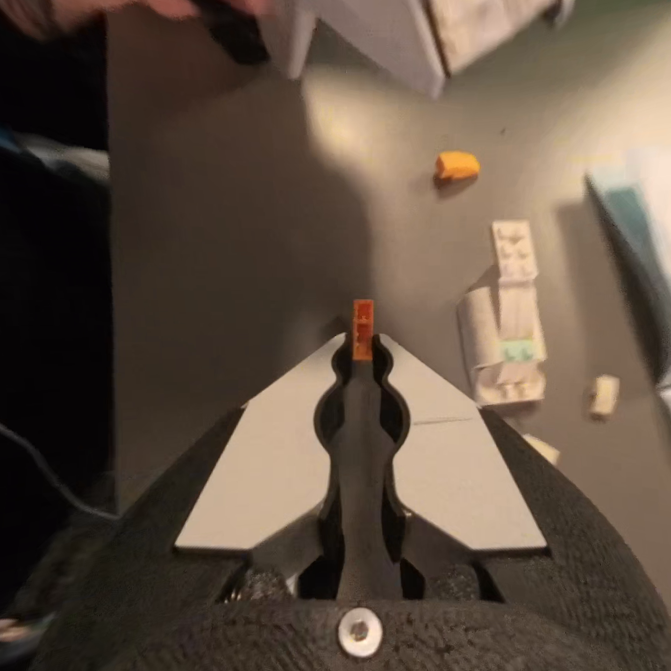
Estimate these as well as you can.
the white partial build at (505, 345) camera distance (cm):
15.0
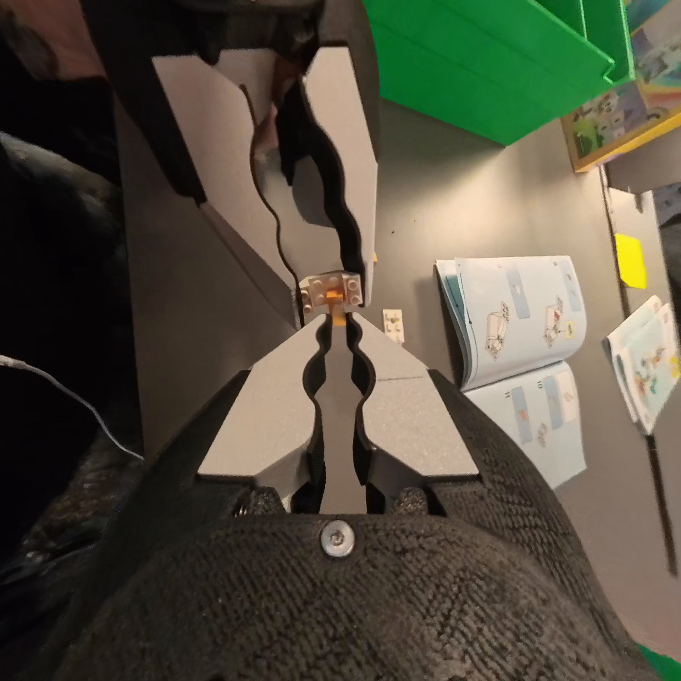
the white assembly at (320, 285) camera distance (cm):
13.6
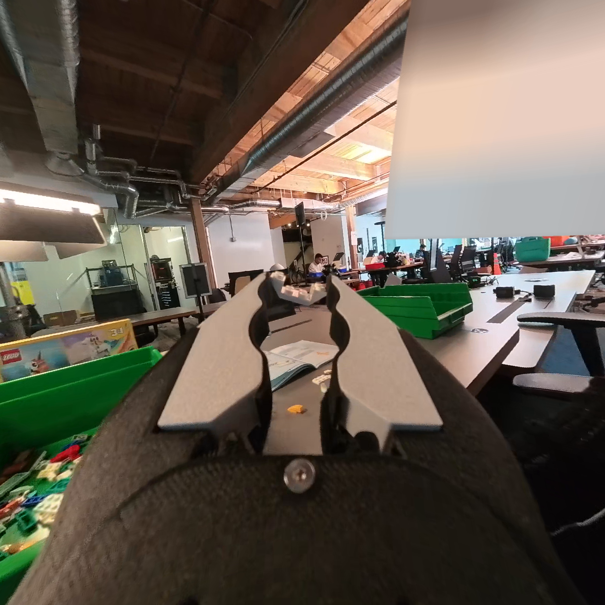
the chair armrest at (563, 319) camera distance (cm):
82.9
